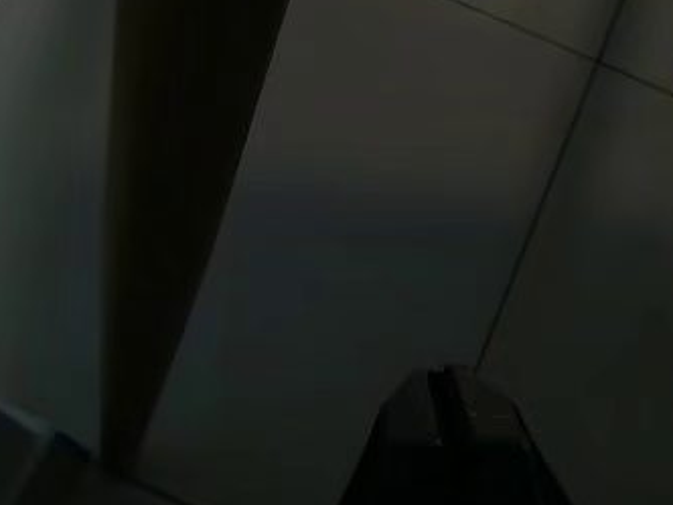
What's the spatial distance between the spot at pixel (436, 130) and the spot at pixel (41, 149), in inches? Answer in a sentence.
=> Measured in 3D, the distance from the spot at pixel (436, 130) to the spot at pixel (41, 149) is 16.0 in.
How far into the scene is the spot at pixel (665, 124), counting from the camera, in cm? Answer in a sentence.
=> In camera coordinates, the spot at pixel (665, 124) has a depth of 90.0 cm.
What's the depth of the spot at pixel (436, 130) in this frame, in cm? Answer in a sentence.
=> Relative to the camera, the spot at pixel (436, 130) sits at a depth of 88.1 cm.
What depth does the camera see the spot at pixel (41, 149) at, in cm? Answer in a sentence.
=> Along the camera's viewing axis, the spot at pixel (41, 149) is 85.2 cm out.
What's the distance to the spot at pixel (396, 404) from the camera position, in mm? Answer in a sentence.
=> Along the camera's viewing axis, the spot at pixel (396, 404) is 92 mm out.
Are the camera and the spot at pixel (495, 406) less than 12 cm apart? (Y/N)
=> Y
